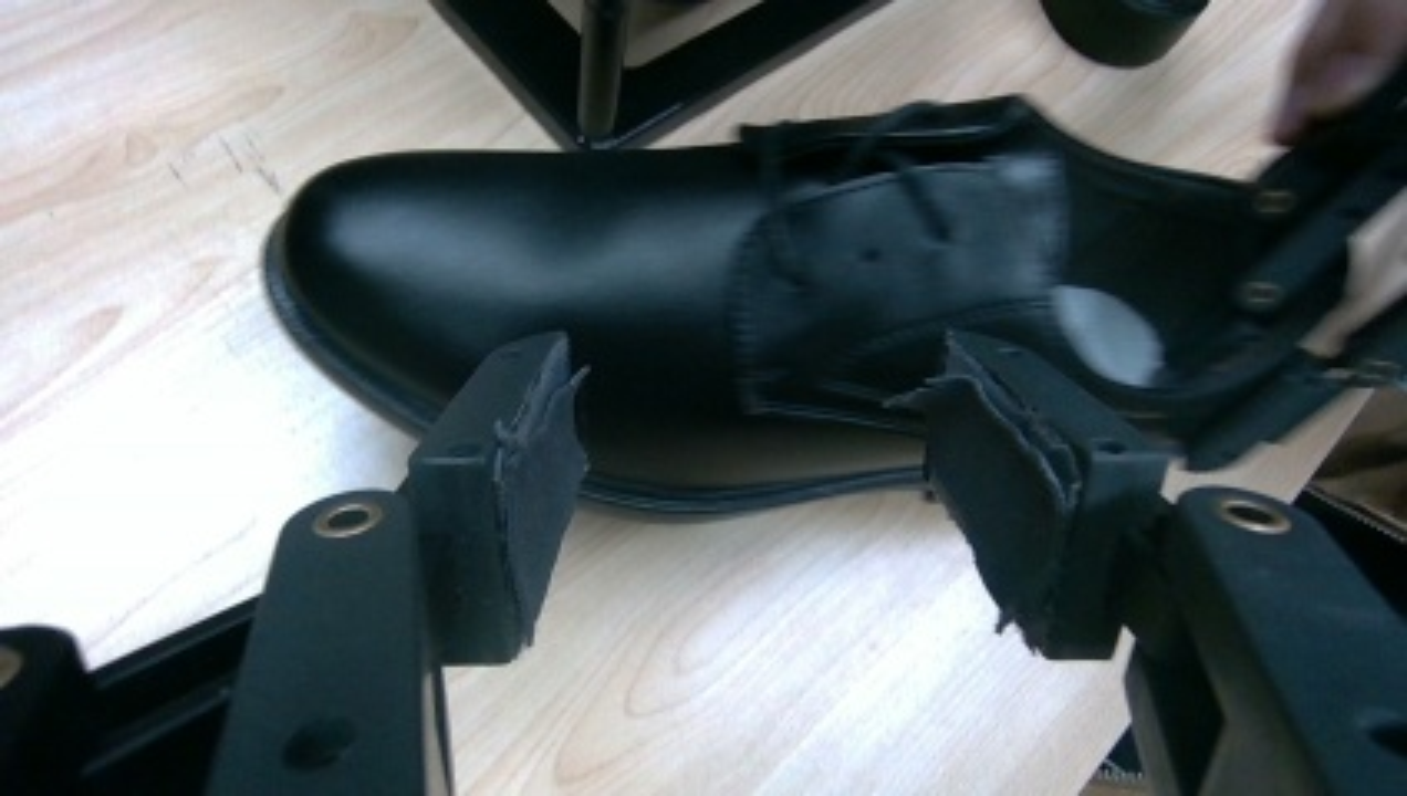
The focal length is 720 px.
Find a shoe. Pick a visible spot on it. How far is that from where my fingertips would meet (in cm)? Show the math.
Where the fingertips would meet: at (735, 367), depth ~ 10.8 cm
Shoe: at (754, 273), depth ~ 16.5 cm
Ahead = object depth - fingertip depth = 16.5 - 10.8 = 5.7 cm
Right of the fingertips ~ 0.7 cm
Down from the fingertips ~ -2.4 cm
Total distance = sqrt(ahead**2 + right**2 + down**2) = sqrt(5.7**2 + 0.7**2 + (-2.4)**2) = 6.2 cm
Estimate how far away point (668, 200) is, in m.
0.169
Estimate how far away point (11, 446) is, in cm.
23.5
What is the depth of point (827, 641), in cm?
26.3
